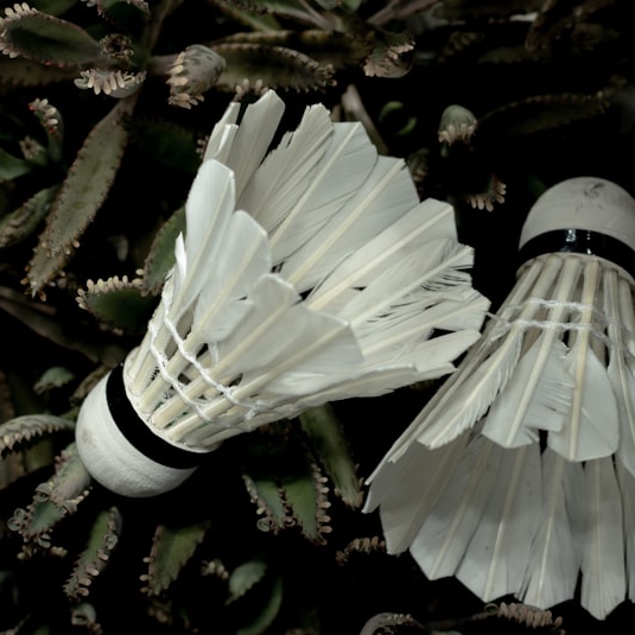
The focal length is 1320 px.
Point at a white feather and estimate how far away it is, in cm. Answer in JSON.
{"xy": [481, 369], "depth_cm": 25.3}
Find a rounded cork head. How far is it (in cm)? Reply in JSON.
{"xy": [586, 214], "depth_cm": 27.8}
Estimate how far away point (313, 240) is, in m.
0.259
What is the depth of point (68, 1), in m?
0.296
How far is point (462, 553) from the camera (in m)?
0.265
